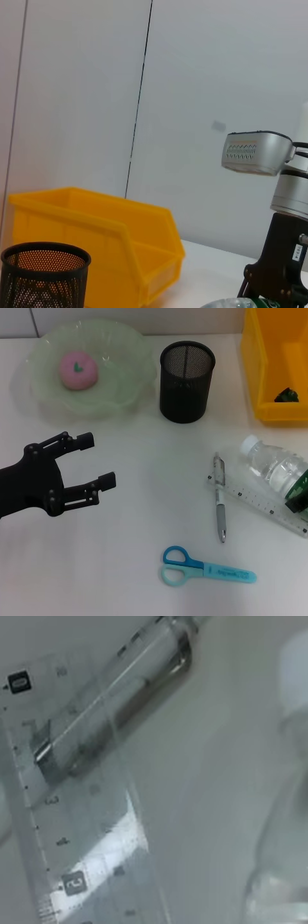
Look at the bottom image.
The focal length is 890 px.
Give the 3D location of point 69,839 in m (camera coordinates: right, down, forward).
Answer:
(-0.020, 0.017, 0.211)

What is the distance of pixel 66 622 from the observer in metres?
0.228

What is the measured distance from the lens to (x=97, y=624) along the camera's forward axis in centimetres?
22.6

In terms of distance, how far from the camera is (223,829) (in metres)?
0.210

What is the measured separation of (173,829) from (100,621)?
5.8 centimetres

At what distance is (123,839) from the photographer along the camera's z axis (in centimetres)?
21.1

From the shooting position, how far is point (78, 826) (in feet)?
0.694

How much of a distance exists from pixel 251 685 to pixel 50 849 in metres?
0.063

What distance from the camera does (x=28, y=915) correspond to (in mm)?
211

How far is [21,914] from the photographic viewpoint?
211 mm

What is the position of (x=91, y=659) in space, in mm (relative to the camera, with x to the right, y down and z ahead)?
(-16, -28, 224)

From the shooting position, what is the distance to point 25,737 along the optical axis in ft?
0.707

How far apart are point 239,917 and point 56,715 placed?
6.5 centimetres

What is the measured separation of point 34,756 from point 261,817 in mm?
56

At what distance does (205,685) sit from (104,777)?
0.112 ft

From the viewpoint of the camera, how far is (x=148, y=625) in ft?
0.717

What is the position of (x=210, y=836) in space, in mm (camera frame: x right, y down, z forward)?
(13, 16, 210)
